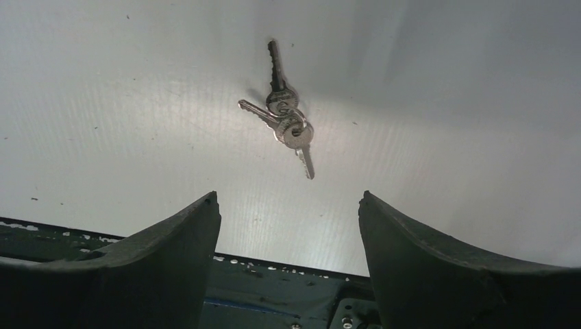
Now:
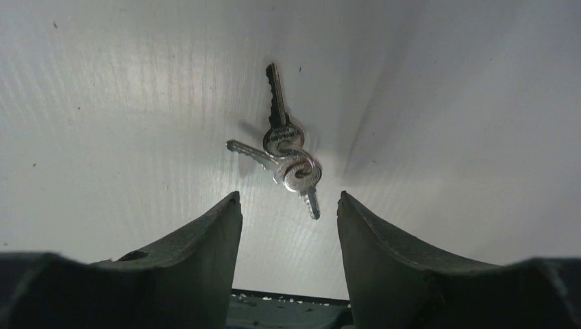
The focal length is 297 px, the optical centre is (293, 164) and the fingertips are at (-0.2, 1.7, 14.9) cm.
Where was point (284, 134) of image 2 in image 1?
[282, 96]
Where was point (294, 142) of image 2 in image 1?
[290, 104]
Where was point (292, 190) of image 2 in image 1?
[289, 147]
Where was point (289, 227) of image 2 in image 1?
[289, 187]
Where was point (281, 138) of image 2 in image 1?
[280, 100]
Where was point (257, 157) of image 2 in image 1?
[261, 116]
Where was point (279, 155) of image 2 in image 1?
[279, 115]
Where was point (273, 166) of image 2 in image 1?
[274, 124]
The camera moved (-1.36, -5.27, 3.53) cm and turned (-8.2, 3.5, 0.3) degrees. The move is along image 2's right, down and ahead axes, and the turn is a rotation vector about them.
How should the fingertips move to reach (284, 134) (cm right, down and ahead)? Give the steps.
Same point in image 1: (282, 96)
Lens distortion: small
Corrected for the turn = (282, 96) rotated by (8.2, -3.5, -0.3) degrees = (262, 49)
Shift in y = 49 - 134 = -85 px
Pixels from centre = 49 - 164 = -115 px
Depth = (focal length * move down - pixels from centre * move ahead) / shift = (297 * (-5.27) - (-115) * 3.53) / (-85) = (-1565.19 - (-405.95)) / (-85) = -1159.24 / (-85) = 13.6 cm
Right of the camera = (x - centre x) * depth / focal length = (284 - 293) * 13.6 / 297 = -0.4 cm
Down from the camera = (y - centre y) * depth / focal length = (134 - 164) * 13.6 / 297 = -1.4 cm
Offset = (right, down, depth) - fingertips = (-0.4, -1.4, 13.6) - (-0.2, 1.7, 14.9) = (-0.2, -3.1, -1.3) cm
Would closing now pinch that exact spot? no
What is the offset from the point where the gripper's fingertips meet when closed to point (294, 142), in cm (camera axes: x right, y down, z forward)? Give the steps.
Same point in image 1: (290, 104)
Lens distortion: small
Corrected for the turn = (290, 104) rotated by (8.2, -3.5, -0.3) degrees = (271, 58)
Shift in y = 58 - 142 = -84 px
Pixels from centre = 58 - 164 = -106 px
Depth = (focal length * move down - pixels from centre * move ahead) / shift = (297 * (-5.27) - (-106) * 3.53) / (-84) = (-1565.19 - (-374.18)) / (-84) = -1191.01 / (-84) = 14.2 cm
Right of the camera = (x - centre x) * depth / focal length = (294 - 293) * 14.2 / 297 = 0.0 cm
Down from the camera = (y - centre y) * depth / focal length = (142 - 164) * 14.2 / 297 = -1.1 cm
Offset = (right, down, depth) - fingertips = (0.0, -1.1, 14.2) - (-0.2, 1.7, 14.9) = (0.2, -2.8, -0.7) cm
Would closing now pinch that exact spot? no
